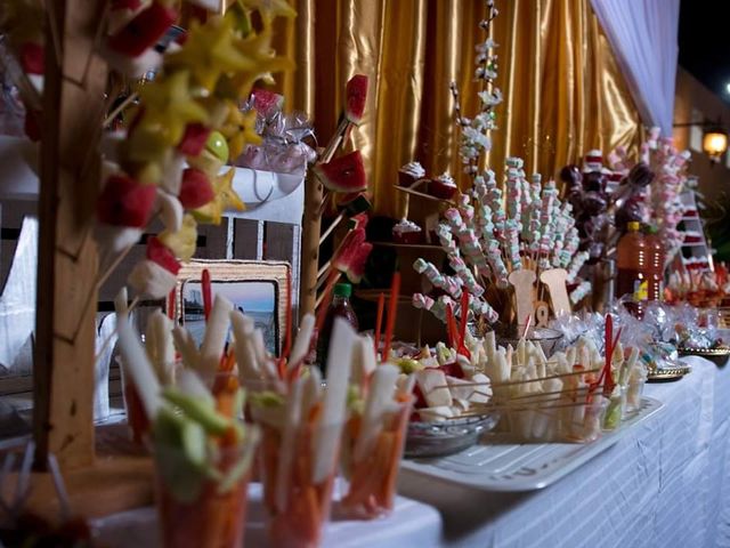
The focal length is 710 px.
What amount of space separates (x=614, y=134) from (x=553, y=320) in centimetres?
161

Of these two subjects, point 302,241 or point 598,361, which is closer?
point 598,361

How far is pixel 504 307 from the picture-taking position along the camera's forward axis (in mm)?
1489

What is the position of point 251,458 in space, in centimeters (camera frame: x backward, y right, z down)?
(-45, -7, 12)

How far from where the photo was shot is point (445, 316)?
141 cm

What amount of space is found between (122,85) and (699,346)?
1.43 m

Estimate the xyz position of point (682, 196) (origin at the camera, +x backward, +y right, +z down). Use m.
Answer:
(-2.97, 1.34, -0.32)

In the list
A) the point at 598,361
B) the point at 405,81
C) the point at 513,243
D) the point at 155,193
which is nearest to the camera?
the point at 155,193

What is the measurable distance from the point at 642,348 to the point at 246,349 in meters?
0.94

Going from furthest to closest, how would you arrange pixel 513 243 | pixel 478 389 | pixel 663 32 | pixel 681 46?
pixel 681 46
pixel 663 32
pixel 513 243
pixel 478 389

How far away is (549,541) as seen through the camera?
2.51 ft

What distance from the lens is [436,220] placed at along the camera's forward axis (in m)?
2.04

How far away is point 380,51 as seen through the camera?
2.19 meters

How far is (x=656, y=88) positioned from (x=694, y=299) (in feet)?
3.13

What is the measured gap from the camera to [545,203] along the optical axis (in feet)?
5.20

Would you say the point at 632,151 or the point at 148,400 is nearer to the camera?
the point at 148,400

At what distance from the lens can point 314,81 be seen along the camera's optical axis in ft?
6.23

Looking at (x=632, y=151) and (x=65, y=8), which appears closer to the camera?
(x=65, y=8)

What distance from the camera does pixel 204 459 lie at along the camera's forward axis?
1.40 feet

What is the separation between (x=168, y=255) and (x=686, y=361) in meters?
1.25

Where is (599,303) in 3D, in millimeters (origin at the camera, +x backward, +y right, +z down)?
(-2230, 741, 92)

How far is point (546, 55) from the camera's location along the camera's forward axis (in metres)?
2.67

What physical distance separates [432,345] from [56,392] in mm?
1296
